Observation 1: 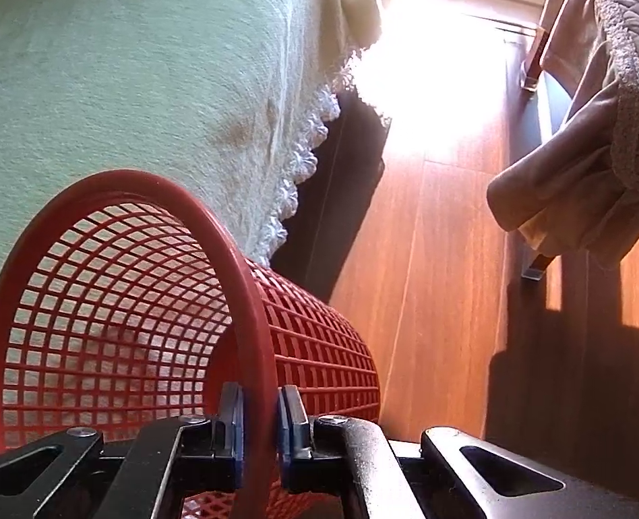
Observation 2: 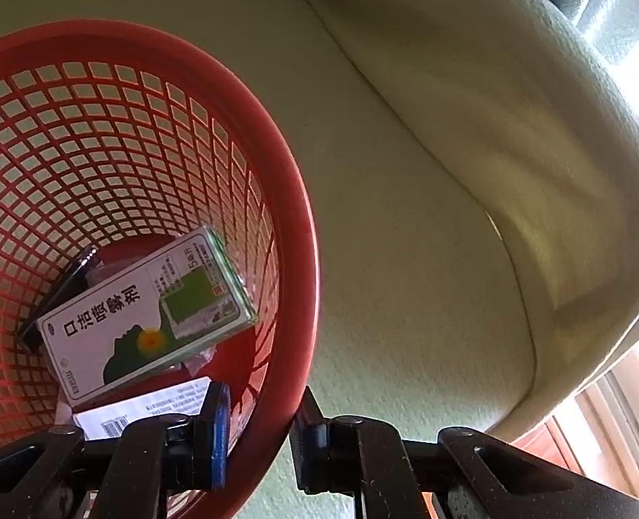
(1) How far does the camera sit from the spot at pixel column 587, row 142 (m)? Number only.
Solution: 0.313
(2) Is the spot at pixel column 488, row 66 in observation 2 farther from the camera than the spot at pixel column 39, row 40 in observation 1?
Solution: no
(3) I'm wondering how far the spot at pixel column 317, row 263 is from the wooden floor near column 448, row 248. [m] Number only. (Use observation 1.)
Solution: 0.203
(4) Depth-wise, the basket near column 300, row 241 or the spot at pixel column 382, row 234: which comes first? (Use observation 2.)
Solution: basket near column 300, row 241
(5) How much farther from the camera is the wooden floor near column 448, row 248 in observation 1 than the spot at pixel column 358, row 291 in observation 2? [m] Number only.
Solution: 0.394
